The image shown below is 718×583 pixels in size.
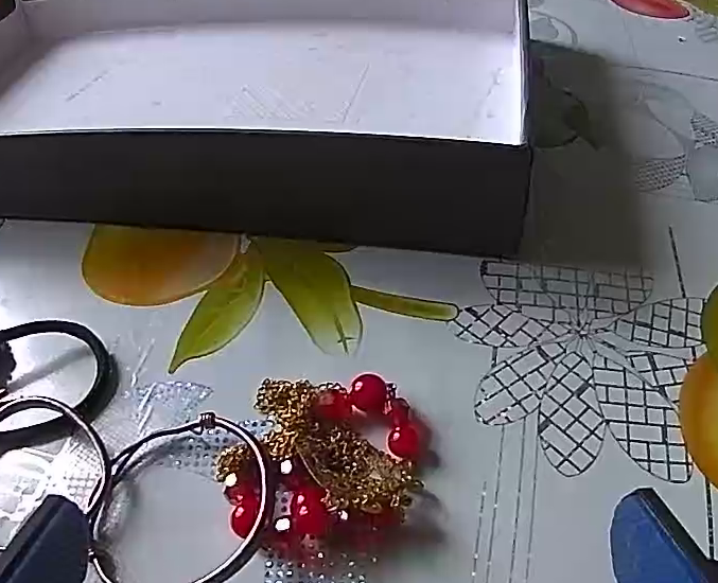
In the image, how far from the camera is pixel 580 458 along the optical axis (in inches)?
5.91

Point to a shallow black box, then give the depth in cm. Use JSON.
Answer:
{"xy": [182, 184], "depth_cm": 19.8}

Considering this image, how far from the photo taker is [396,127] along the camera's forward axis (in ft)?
0.80

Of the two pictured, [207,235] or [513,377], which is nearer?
[513,377]

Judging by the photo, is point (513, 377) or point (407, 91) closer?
point (513, 377)

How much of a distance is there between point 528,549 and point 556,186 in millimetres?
132

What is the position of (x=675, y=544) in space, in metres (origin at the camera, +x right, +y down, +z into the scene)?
(0.047, 0.037, 0.083)

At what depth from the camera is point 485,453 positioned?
0.15 m

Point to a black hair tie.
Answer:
(55,370)

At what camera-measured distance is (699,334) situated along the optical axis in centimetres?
17.4

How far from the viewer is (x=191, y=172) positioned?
193 mm

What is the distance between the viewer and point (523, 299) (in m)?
0.19

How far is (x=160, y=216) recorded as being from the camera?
21.2 cm

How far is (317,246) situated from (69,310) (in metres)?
0.08

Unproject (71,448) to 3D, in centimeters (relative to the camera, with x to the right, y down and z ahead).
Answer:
(-7.7, 4.2, 15.9)

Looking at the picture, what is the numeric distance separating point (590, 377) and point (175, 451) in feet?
0.36

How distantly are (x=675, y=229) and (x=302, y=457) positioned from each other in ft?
0.48

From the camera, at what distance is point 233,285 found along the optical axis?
0.645 ft

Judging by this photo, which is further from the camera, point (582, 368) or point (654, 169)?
point (654, 169)
